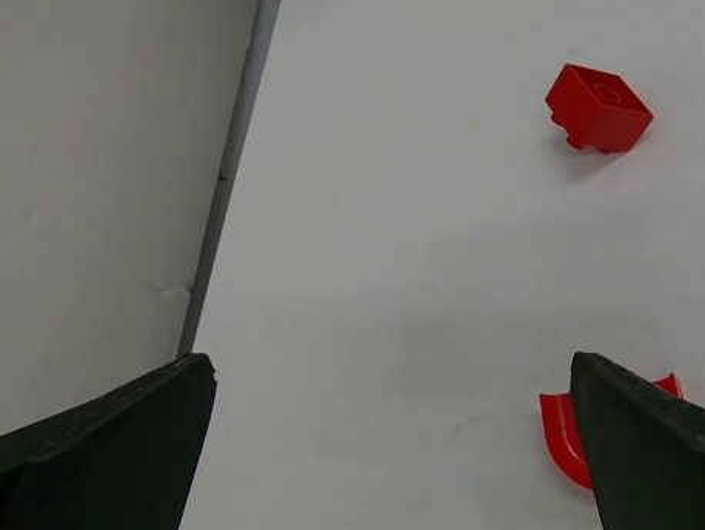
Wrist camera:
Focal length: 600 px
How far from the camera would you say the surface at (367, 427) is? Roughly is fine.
Around 28 cm.

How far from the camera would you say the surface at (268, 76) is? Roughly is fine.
Around 47 cm.

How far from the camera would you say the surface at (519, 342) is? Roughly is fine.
Around 25 cm.

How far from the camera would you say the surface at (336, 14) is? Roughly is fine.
Around 44 cm.

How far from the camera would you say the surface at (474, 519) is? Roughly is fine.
Around 23 cm.

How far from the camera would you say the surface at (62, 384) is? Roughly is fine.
Around 42 cm.

